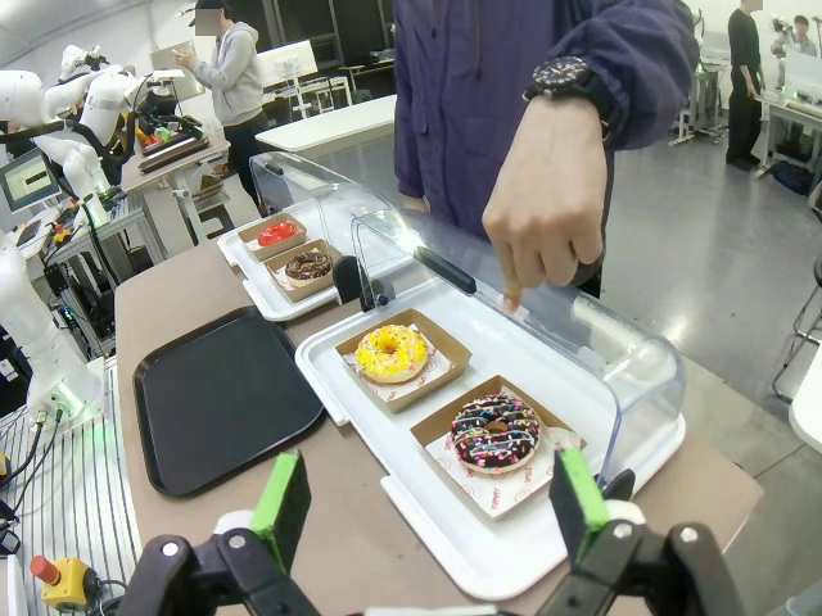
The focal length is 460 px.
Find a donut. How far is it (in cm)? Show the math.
Position in the image: (495, 430)
Edges: (455, 444), (540, 423)
Size in the image = √((540 - 455)² + (444 - 423)²) = 88 px
True size ≈ 9.1 cm
Distance = focal length · true size / size in the image = 460 · 9.1 / 88 = 47.6 cm
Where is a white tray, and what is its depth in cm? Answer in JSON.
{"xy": [469, 544], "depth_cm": 39.9}
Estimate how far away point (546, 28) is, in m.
0.460
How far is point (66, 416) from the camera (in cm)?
80.0
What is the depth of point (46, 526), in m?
0.599
